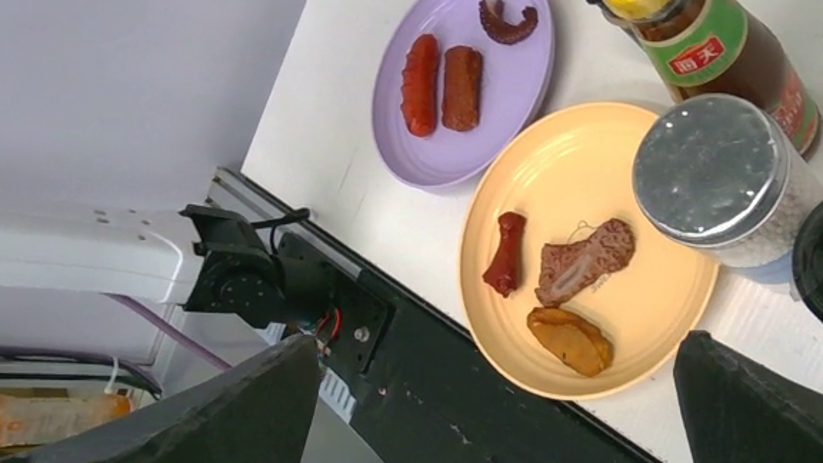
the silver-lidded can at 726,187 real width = 71 millimeters.
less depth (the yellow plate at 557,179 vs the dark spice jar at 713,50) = The dark spice jar.
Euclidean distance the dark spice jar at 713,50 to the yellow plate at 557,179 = 209 millimeters.
